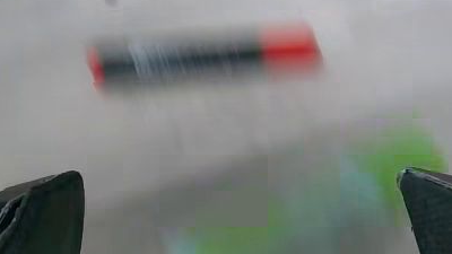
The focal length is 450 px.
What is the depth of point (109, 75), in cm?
23.2
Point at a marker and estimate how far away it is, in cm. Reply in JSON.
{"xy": [277, 49], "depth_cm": 23.9}
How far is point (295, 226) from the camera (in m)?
0.150
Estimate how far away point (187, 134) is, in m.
0.199
